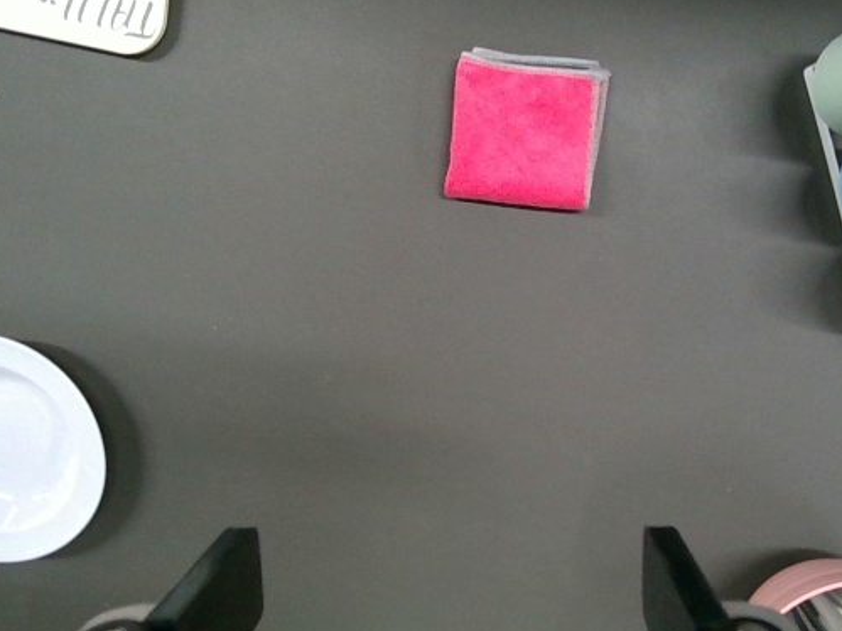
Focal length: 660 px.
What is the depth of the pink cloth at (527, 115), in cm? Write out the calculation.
Real span ≈ 11.9 cm
Opposite edges: (518, 205), (533, 59)
Span in pixels = sqrt((533 - 518)^2 + (205 - 59)^2) = 147 px
Distance from the camera = focal length * real span / span in pixels = 660 * 11.9 / 147 = 53.4 cm
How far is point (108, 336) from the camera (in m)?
0.60
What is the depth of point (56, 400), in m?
0.59
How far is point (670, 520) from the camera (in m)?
0.60
